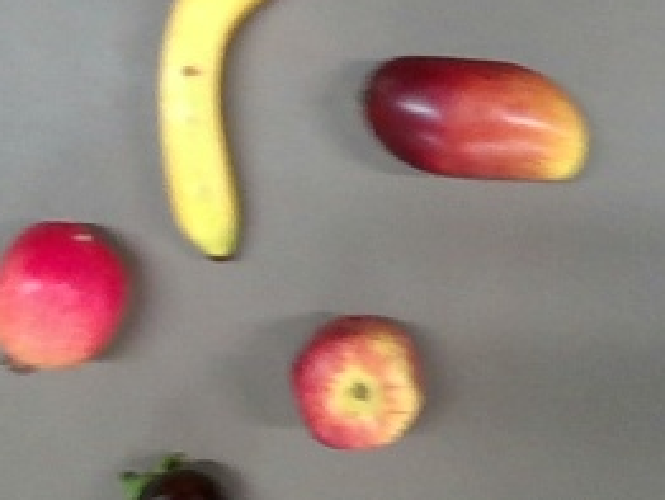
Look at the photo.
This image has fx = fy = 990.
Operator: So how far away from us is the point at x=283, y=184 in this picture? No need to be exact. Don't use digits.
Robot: fifty-seven centimetres
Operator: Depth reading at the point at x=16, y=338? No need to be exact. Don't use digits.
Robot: fifty-two centimetres
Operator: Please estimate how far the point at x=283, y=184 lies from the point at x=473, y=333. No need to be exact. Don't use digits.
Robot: fourteen centimetres
